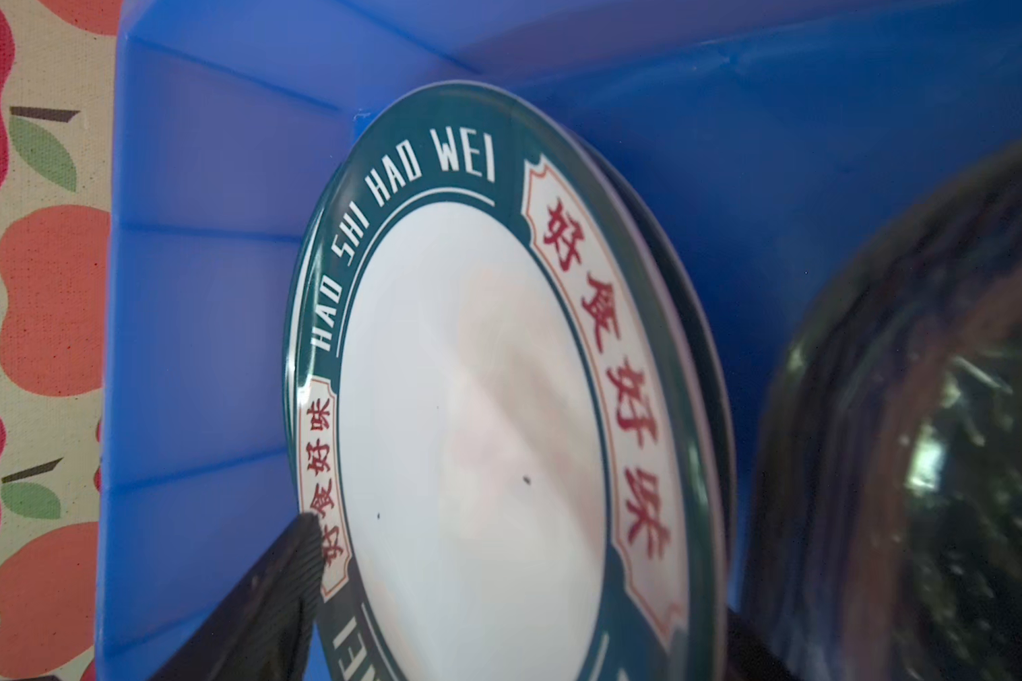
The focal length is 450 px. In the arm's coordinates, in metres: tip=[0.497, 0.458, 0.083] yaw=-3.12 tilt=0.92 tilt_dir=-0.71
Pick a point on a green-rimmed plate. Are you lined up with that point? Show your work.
Green-rimmed plate: pixel (502, 451)
Where the gripper would land if lowered vertically: (508, 512)
Offset right in the image ~ -0.002 m
Offset up in the image ~ 0.012 m
Image right, in the arm's axes = (cos(yaw), sin(yaw)) = (cos(-3.12), sin(-3.12)) = (-1.000, -0.022)
Image up, in the arm's axes = (-sin(yaw), cos(yaw)) = (0.022, -1.000)
Move = offset right * image right + offset up * image up = -0.002 * (-1.000, -0.022) + 0.012 * (0.022, -1.000) = (0.002, -0.012) m
Goal = tip + move = (0.497, 0.458) + (0.002, -0.012) = (0.499, 0.446) m
Distance to move = sqrt(0.002**2 + (-0.012)**2) = 0.012 m
Lined up (within 0.02 m)? 0.012 < 0.02, so yes
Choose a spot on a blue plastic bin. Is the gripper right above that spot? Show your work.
Blue plastic bin: pixel (314, 2)
Where the gripper would land if lowered vertically: (508, 512)
Offset right in the image ~ -0.036 m
Offset up in the image ~ 0.120 m
Image right, in the arm's axes = (cos(yaw), sin(yaw)) = (cos(-3.12), sin(-3.12)) = (-1.000, -0.022)
Image up, in the arm's axes = (-sin(yaw), cos(yaw)) = (0.022, -1.000)
Move = offset right * image right + offset up * image up = -0.036 * (-1.000, -0.022) + 0.120 * (0.022, -1.000) = (0.039, -0.119) m
Goal = tip + move = (0.497, 0.458) + (0.039, -0.119) = (0.536, 0.339) m
Distance to move = sqrt(0.039**2 + (-0.119)**2) = 0.125 m
Lined up (within 0.02 m)? 0.125 >= 0.02, so no
